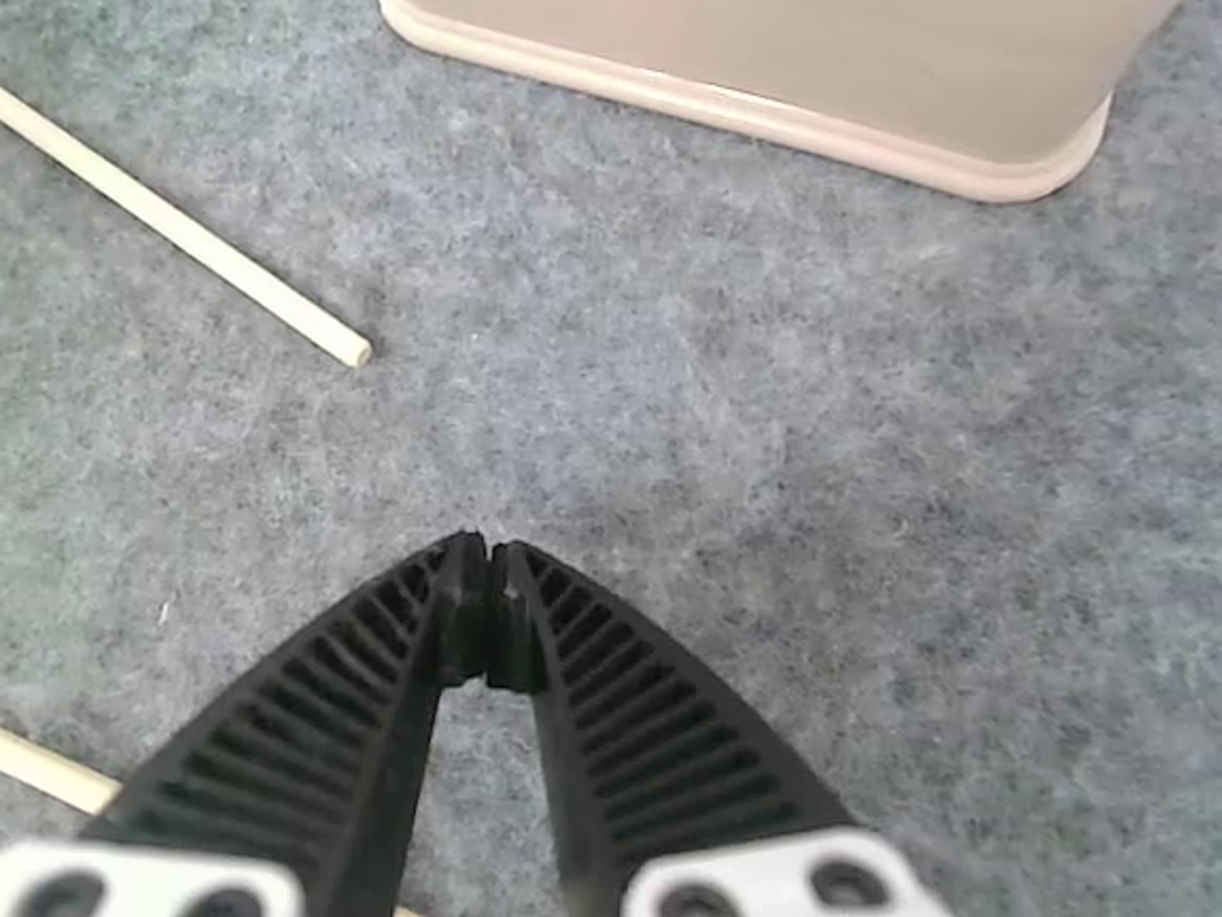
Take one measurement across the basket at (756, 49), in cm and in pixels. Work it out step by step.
Real size ≈ 12.6 cm
Edge pixels: (431, 50), (1136, 50)
Size in pixels = 1136 - 431 = 705 px
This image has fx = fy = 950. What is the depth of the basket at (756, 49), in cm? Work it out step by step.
Distance from the camera = focal length × real size / size in pixels = 950 × 12.6 / 705 = 17.0 cm
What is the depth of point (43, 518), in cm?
17.2
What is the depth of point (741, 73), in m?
0.17
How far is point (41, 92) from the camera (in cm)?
20.5
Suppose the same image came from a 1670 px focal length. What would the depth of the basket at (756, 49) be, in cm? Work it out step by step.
Distance from the camera = focal length × real size / size in pixels = 1670 × 12.6 / 705 = 29.8 cm
